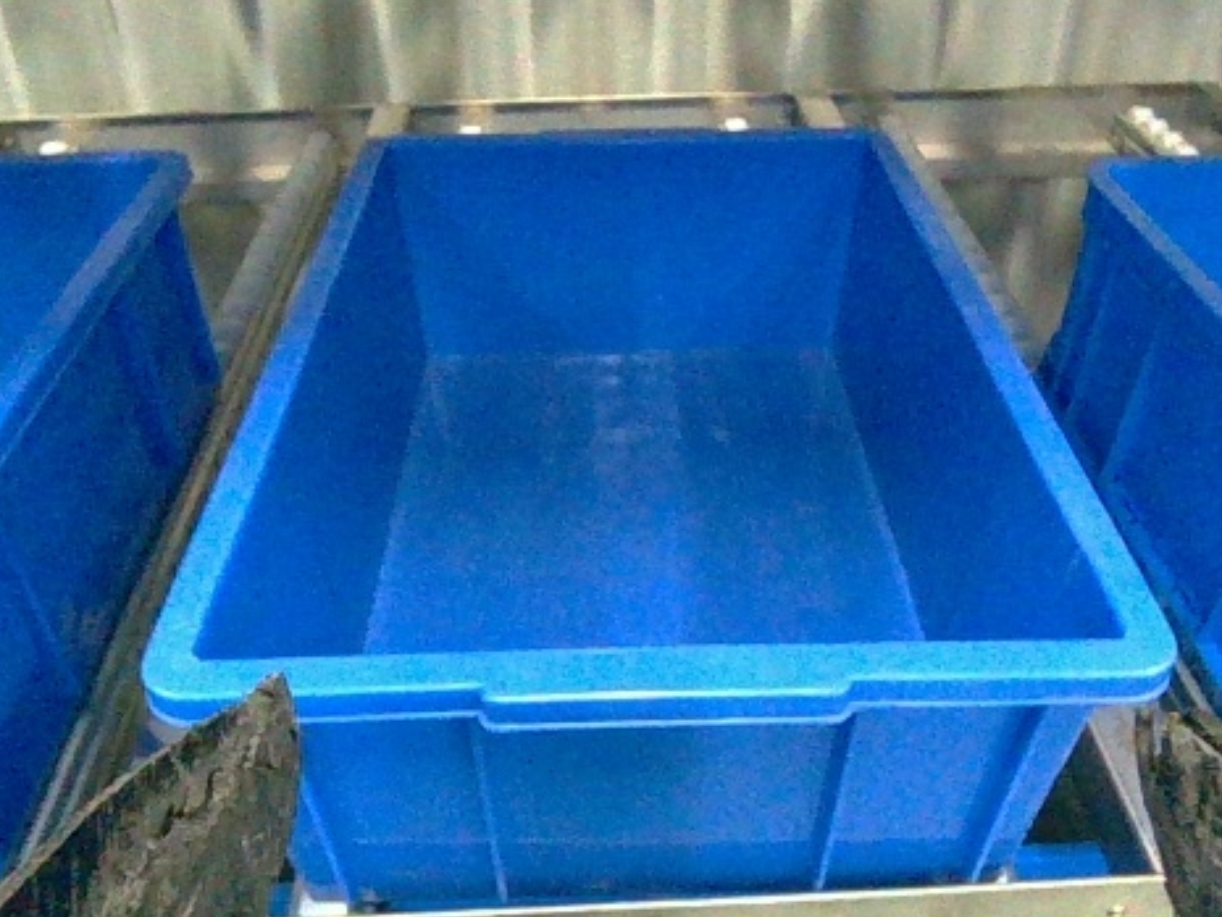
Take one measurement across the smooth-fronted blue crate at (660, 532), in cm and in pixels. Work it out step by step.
Physical size ≈ 35.0 cm
Edges: (199, 532), (1092, 491)
Size in pixels = √((1092 - 199)² + (532 - 491)²) = 894 px
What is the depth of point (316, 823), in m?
0.39
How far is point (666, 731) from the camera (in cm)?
37.1
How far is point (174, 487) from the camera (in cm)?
70.1
